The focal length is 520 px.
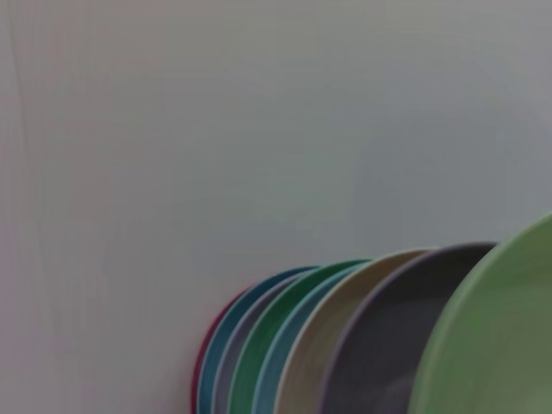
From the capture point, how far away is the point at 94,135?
0.429 meters

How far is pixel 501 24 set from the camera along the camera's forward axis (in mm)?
443

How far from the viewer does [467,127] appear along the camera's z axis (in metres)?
0.433

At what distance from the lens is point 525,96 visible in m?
0.433

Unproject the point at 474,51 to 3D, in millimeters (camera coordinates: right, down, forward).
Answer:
(170, -131, 441)

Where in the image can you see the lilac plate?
[387,345]

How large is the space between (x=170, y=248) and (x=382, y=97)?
217 mm

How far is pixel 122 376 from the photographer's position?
40.7 cm

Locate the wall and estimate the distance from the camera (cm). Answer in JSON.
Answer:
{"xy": [260, 130], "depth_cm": 44.9}

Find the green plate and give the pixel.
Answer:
[491, 336]

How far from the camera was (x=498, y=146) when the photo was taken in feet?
1.408

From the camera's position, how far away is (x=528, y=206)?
42.3 cm

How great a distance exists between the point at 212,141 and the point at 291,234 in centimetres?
10.3

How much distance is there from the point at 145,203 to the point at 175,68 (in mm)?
115

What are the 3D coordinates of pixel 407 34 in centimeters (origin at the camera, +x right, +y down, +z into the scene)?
(11.5, -14.7, 44.5)

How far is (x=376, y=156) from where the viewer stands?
434 mm

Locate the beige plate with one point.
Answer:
[323,354]

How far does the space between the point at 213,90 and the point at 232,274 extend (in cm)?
15.6
